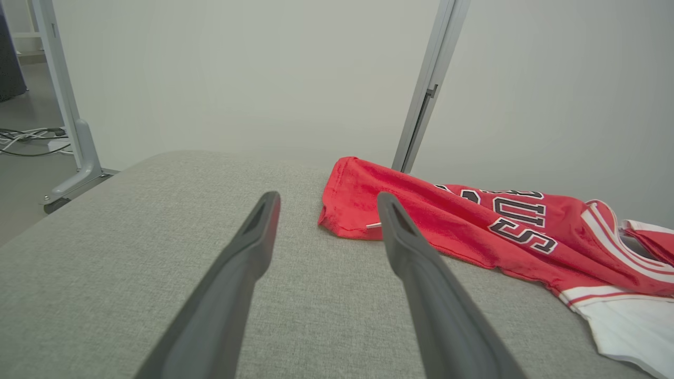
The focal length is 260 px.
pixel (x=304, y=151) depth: 31 in.
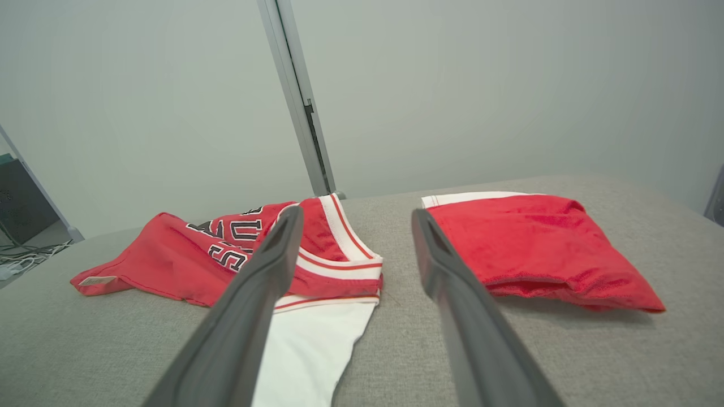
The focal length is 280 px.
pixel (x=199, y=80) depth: 27 in.
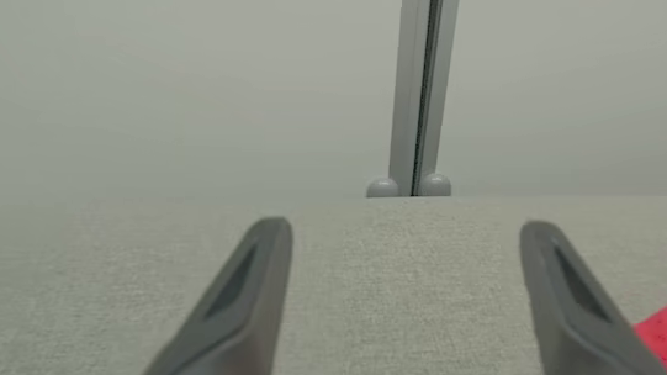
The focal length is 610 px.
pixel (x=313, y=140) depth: 29 in.
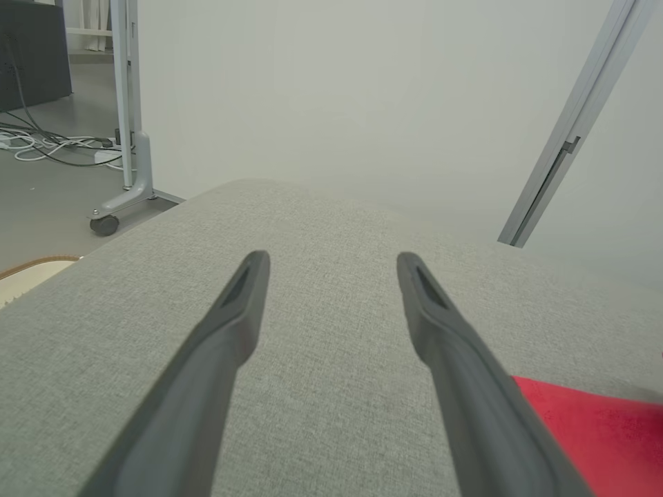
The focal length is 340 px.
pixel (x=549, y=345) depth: 11 in.
